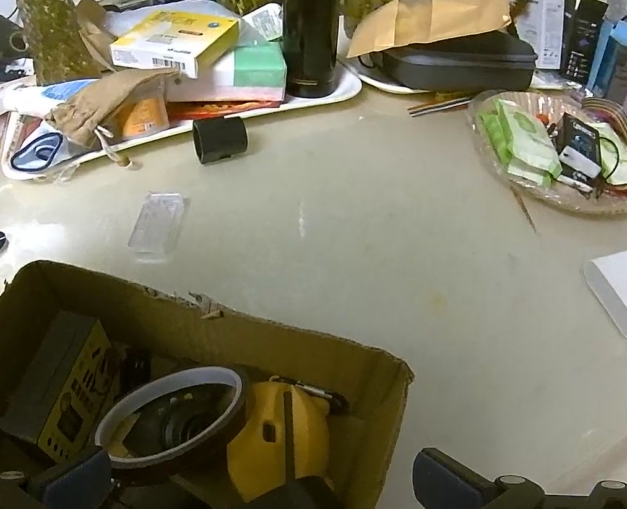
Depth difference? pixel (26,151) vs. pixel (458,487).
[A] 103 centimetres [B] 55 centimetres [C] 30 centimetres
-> C
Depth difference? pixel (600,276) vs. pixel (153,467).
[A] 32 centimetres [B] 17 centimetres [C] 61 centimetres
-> B
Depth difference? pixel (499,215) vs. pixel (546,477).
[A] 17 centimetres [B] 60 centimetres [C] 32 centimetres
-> A
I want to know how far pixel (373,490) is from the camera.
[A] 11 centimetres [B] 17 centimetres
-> B
